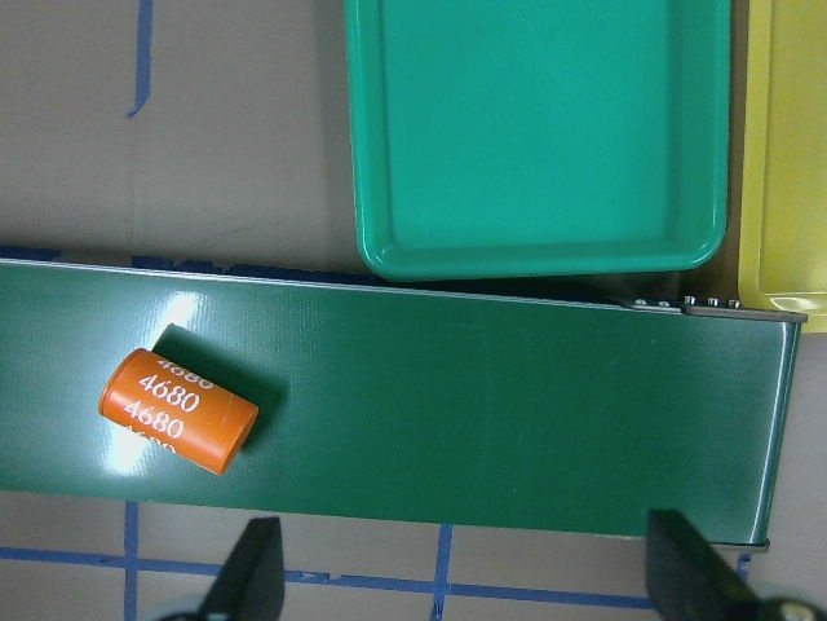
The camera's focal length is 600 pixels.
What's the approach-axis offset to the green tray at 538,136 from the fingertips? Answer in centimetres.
28.1 centimetres.
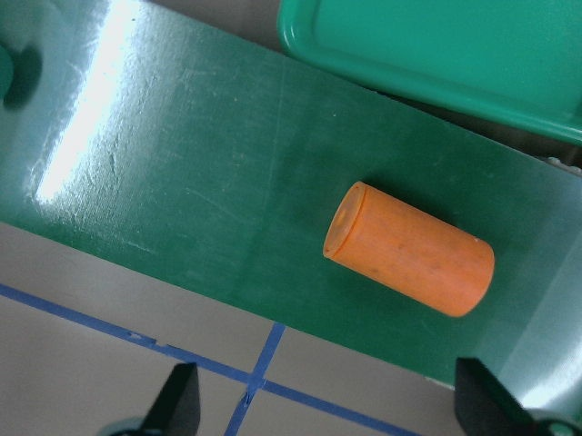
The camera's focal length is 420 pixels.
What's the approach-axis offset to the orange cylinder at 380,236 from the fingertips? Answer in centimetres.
6.7 centimetres.
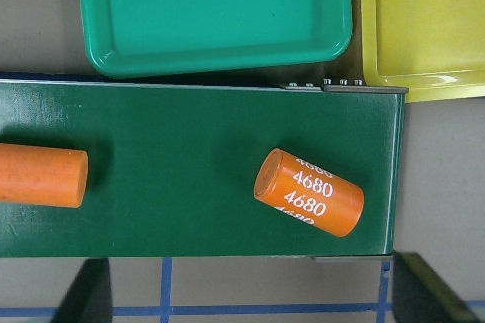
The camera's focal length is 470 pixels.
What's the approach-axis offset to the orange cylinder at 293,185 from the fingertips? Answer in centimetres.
22.2 centimetres.
